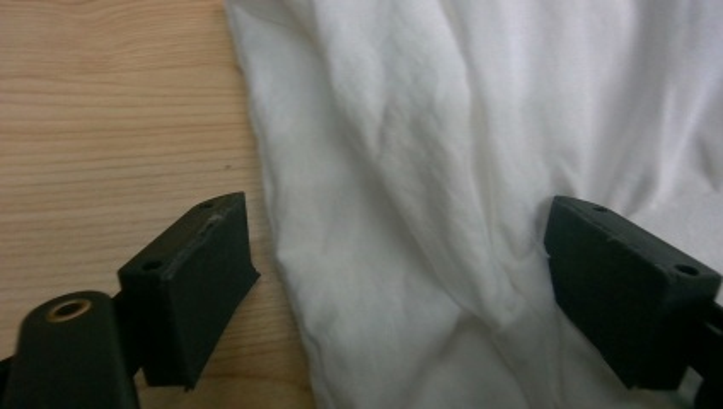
Distance of the point at x=57, y=138 from the lens? Report lengths in mm.

114 mm

camera to the point at x=307, y=196 distance pls
Report lengths in mm.

102 mm

Next: the point at x=181, y=256 or the point at x=127, y=67, which is closer to the camera?

the point at x=181, y=256

Could you estimate how far the point at x=191, y=186 is from the camera? Report lengths in mm.

113 mm

